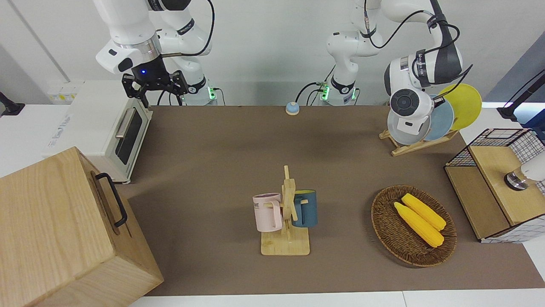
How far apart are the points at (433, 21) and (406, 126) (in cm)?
29.6
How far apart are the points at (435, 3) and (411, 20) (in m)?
0.073
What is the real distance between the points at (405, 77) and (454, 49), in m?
0.121
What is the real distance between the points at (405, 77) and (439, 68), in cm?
7.8
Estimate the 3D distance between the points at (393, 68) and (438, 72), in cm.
10.9
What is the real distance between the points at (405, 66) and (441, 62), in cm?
8.3
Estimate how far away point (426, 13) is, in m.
0.700
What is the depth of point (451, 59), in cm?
64.1
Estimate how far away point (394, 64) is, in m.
0.728
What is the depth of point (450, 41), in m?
0.656
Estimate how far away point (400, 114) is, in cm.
70.5
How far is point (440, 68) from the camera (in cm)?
65.4
